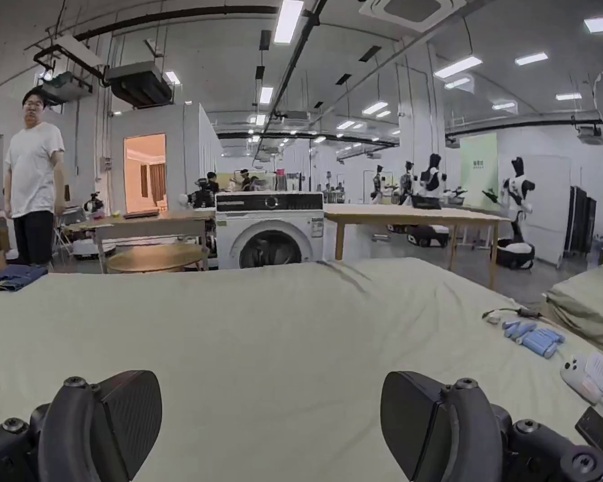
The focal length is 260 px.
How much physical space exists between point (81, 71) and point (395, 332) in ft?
22.698

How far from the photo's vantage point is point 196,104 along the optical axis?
5330mm

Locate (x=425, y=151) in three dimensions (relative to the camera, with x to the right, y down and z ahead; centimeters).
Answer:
(323.9, -231.8, 596.2)

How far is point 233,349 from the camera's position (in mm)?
437

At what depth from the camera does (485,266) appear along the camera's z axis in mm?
2993

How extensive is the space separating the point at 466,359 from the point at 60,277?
1324mm

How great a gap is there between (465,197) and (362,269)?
14.810 feet

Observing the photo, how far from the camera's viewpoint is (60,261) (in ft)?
8.739

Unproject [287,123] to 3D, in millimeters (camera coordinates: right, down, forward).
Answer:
(-383, -3912, 7942)

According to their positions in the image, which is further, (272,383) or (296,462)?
(272,383)

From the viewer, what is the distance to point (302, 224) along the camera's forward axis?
54.34 inches

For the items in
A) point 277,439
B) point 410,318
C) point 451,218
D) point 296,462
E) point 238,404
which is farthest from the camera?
point 451,218

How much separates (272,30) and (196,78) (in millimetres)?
3347

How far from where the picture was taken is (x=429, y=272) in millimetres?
913

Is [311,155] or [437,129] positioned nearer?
[437,129]

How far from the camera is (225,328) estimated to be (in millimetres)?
509

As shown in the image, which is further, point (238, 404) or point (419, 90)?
point (419, 90)

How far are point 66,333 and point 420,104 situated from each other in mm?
7545

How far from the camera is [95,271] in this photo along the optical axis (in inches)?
95.26

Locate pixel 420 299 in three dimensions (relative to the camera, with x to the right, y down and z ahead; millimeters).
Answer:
(341, 158, 670)

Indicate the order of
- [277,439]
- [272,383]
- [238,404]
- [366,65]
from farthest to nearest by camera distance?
1. [366,65]
2. [272,383]
3. [238,404]
4. [277,439]

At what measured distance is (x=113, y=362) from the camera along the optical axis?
13.31 inches

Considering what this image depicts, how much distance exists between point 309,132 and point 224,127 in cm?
278.9
